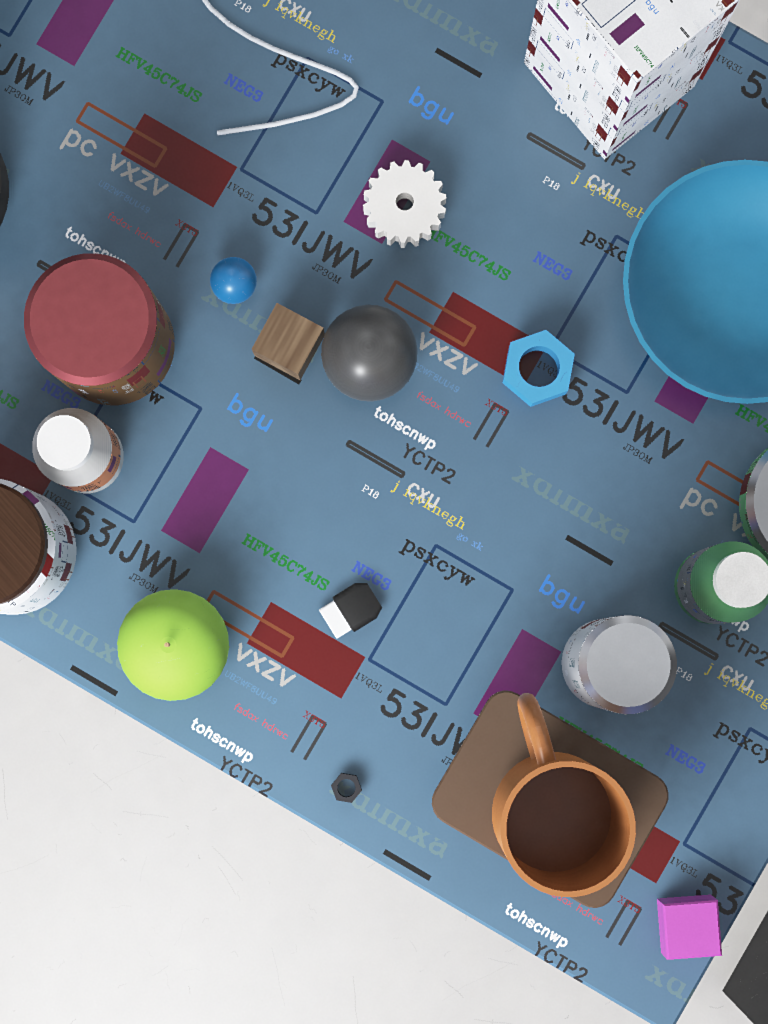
[request] What's the camera depth reading for the can seen at (99, 329)?
A. 125 centimetres B. 70 centimetres
[reply] A
[request] How far away does the cube seen at (689, 927) sit from the point where this was shot?
A. 231 centimetres B. 131 centimetres
[reply] B
[request] How far from the camera would you say the mug seen at (561, 816) is?
A. 127 centimetres B. 252 centimetres
[reply] A
[request] Is the spot at pixel (174, 650) more than 58 centimetres from where the picture was taken?
A. No B. Yes
[reply] B
[request] distance from the mug seen at (561, 816) to the can seen at (99, 329)?
A. 37 centimetres B. 55 centimetres
[reply] A
[request] Does the ball seen at (369, 353) lie beyond 50 centimetres of the camera?
A. Yes B. No
[reply] A
[request] Camera-to-spot at pixel (134, 611) range?
A. 69 centimetres B. 131 centimetres
[reply] B
